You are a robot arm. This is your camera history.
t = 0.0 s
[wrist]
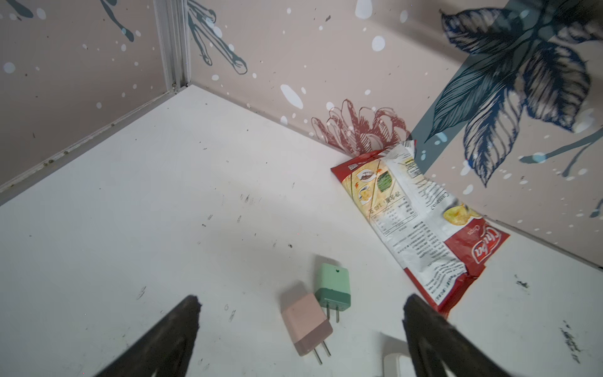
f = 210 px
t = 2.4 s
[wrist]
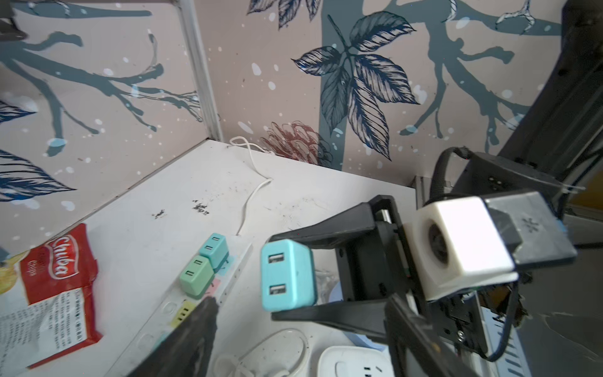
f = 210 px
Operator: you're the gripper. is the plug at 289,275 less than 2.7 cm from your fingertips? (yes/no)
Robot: No
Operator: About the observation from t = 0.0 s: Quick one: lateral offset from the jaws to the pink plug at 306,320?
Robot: My estimate is 0.9 cm to the right.
